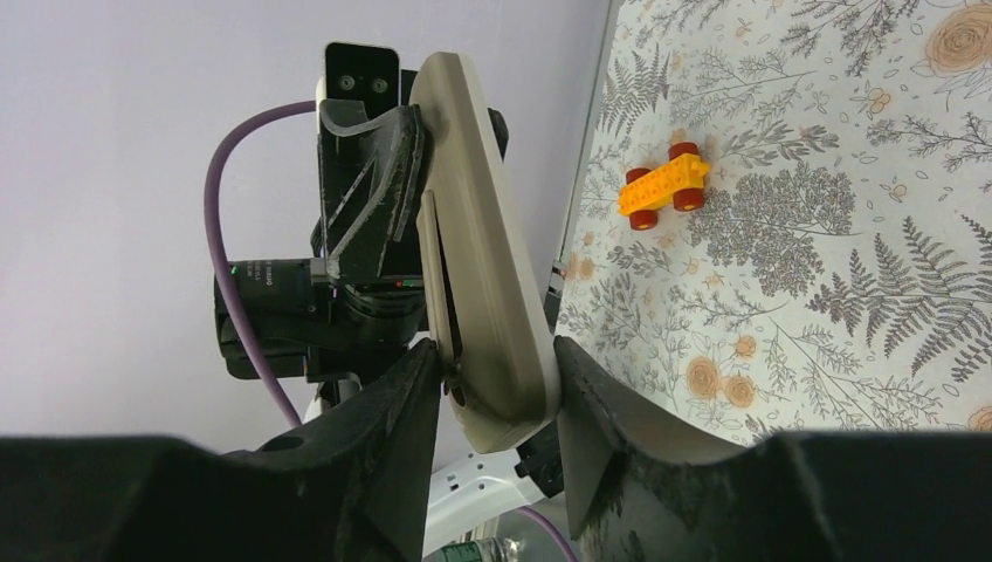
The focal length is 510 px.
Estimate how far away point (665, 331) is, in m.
0.515
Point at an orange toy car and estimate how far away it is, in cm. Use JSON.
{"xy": [669, 186], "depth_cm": 48.2}
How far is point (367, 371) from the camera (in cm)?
32.3
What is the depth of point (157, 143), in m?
0.548
